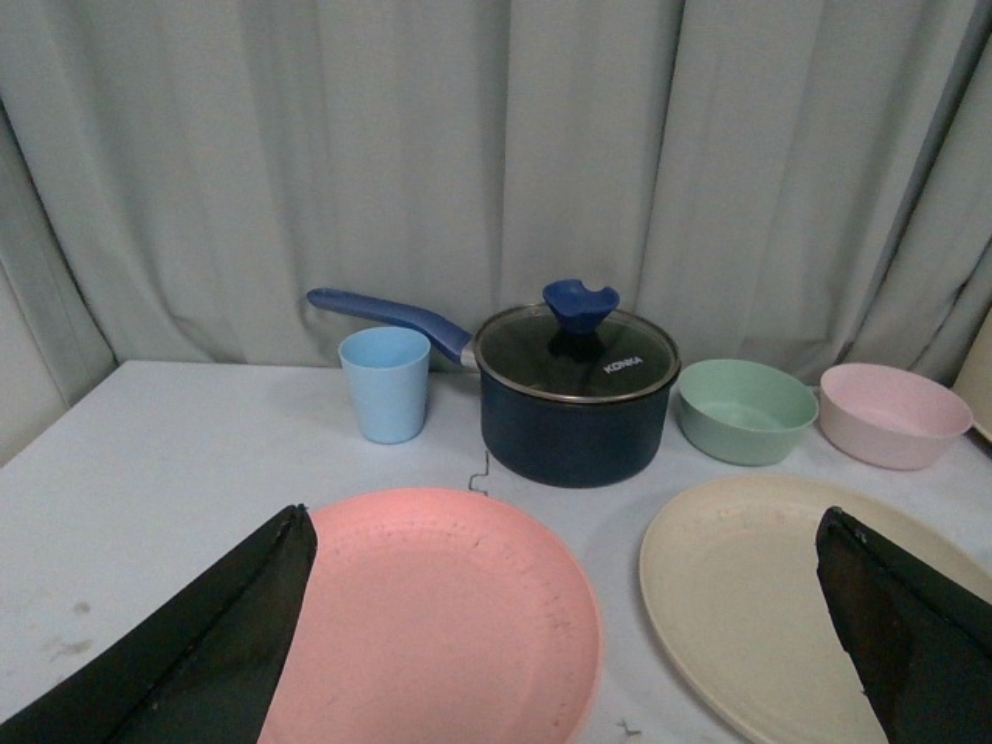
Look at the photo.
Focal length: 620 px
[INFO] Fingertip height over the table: 27.0 centimetres
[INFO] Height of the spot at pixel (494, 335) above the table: 9.4 centimetres
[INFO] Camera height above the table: 34.2 centimetres
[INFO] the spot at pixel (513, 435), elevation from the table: 4.0 centimetres
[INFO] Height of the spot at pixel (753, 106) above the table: 27.3 centimetres
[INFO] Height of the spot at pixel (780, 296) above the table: 10.4 centimetres
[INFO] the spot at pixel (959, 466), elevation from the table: 0.0 centimetres
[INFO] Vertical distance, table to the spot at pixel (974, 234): 17.7 centimetres
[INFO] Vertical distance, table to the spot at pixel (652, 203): 19.1 centimetres
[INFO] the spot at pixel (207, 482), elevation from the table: 0.0 centimetres
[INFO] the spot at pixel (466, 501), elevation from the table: 2.8 centimetres
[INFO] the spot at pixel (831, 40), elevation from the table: 31.8 centimetres
